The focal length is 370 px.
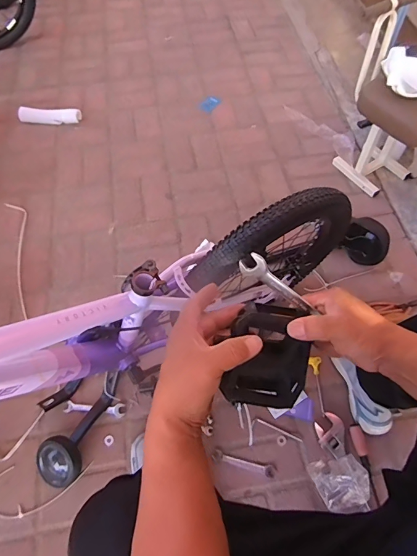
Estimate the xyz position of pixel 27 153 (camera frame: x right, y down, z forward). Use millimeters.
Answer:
(-661, -454, 1368)

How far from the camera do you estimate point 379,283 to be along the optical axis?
3.532 feet

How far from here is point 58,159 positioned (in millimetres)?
1351

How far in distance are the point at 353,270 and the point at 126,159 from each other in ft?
2.789

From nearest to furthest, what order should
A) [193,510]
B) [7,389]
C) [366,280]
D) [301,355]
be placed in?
[193,510] < [301,355] < [7,389] < [366,280]

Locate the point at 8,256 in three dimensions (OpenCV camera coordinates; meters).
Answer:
(-0.611, -0.065, 1.147)

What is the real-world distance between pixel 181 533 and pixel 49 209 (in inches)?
44.95

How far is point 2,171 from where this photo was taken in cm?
132.3

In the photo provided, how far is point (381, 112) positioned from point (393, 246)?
38.6 cm

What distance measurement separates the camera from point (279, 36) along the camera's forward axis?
67.84 inches

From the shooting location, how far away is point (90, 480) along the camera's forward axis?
86.7 cm

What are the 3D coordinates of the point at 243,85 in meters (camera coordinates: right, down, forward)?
(0.142, -0.785, 1.527)

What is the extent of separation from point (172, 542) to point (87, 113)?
1.504 metres

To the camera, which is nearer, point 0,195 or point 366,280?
point 366,280

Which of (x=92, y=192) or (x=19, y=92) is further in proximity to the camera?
(x=19, y=92)

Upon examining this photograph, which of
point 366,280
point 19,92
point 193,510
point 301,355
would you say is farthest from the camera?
point 19,92

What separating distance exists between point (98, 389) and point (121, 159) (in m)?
0.791

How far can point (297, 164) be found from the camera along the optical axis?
4.336 ft

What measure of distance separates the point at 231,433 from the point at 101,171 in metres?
0.952

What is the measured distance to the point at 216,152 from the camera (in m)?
1.363

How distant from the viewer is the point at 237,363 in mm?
360

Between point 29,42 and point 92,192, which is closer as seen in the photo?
point 92,192

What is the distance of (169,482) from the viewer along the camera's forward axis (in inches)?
13.24
